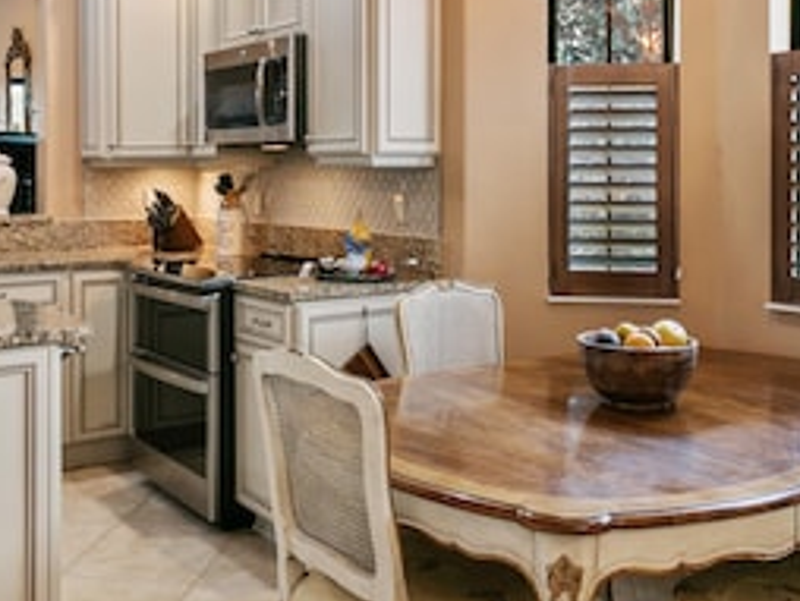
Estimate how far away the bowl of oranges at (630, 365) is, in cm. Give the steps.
Opposite edges: (580, 356), (698, 356)
Real size ≈ 28.1 cm
Apparent size = 698 - 580 = 118 px
Focal length ≈ 940 px
Distance from the camera = focal length * real size / apparent size = 940 * 28.1 / 118 = 223.8 cm
